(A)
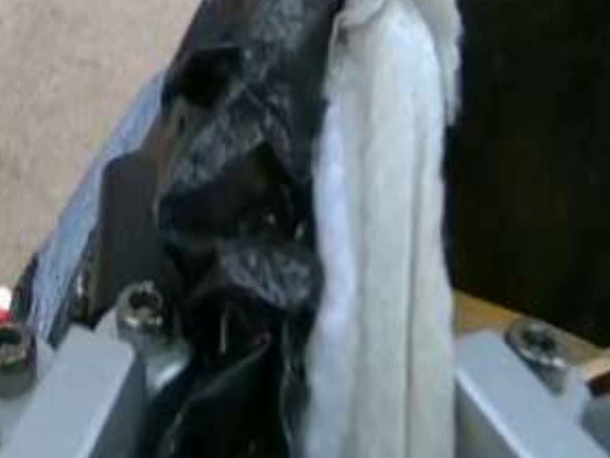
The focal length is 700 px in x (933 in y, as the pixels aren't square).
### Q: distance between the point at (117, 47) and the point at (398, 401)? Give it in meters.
around 0.72 meters

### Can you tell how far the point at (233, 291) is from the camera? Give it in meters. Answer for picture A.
around 0.10 meters

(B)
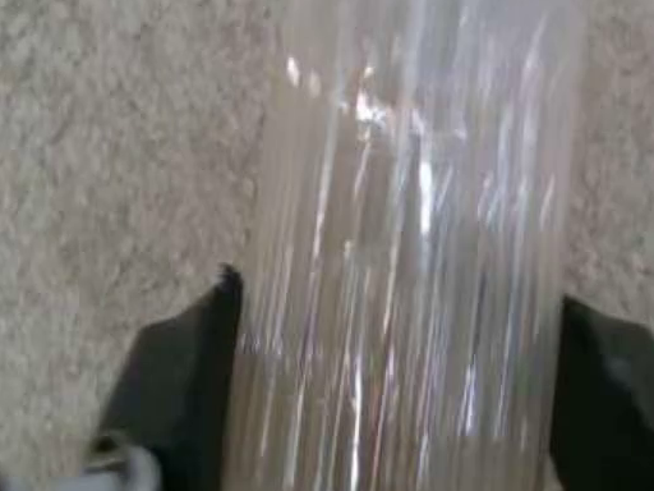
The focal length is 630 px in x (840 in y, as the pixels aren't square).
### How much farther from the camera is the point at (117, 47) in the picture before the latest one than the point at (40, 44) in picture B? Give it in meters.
0.60 meters

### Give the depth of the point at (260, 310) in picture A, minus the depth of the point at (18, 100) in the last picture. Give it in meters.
-0.06 meters

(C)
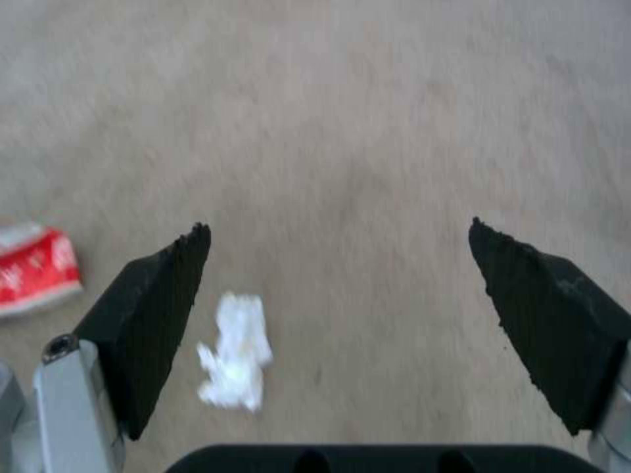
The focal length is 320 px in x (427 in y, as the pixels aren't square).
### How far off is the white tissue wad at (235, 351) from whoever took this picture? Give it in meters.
around 0.40 meters

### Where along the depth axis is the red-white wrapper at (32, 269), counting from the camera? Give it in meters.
around 0.46 meters

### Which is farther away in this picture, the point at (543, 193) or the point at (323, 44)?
the point at (323, 44)

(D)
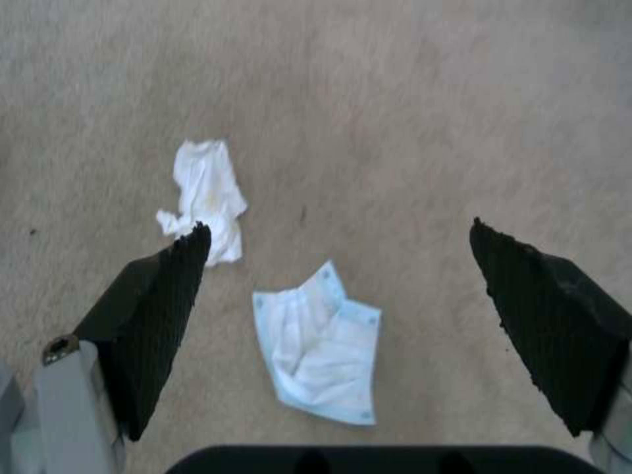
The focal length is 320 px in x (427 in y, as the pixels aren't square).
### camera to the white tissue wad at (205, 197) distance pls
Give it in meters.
around 0.34 meters

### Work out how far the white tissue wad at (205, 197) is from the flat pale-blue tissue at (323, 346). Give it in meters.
around 0.17 meters

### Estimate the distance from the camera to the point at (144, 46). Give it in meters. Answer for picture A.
around 0.78 meters

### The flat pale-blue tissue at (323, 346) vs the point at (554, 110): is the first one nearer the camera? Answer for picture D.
yep

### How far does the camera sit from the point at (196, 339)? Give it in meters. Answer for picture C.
around 0.43 meters

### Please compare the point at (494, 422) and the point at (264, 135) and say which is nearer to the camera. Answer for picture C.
the point at (494, 422)

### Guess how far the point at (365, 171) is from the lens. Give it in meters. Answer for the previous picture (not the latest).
around 0.57 meters

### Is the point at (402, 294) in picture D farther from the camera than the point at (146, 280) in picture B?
yep

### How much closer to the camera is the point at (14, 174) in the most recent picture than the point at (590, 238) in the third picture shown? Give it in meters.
0.10 meters

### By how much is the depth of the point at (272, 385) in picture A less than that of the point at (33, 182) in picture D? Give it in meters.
0.29 meters

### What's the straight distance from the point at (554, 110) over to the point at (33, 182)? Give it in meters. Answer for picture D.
around 0.66 meters

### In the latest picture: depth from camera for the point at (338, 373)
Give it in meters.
around 0.30 meters

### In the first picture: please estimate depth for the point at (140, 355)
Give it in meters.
around 0.09 meters

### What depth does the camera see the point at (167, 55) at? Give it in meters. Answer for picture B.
around 0.15 meters

